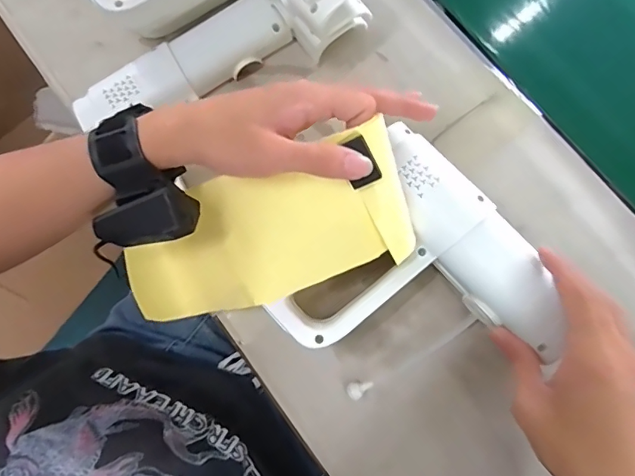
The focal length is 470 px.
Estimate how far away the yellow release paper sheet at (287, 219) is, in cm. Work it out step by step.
Edges: (127, 277), (402, 186)
Physical span ≈ 21.7 cm
Span in pixels = sqrt((402 - 127)^2 + (277 - 186)^2) = 290 px
Depth = focal length * physical span / span in pixels = 470 * 21.7 / 290 = 35.2 cm
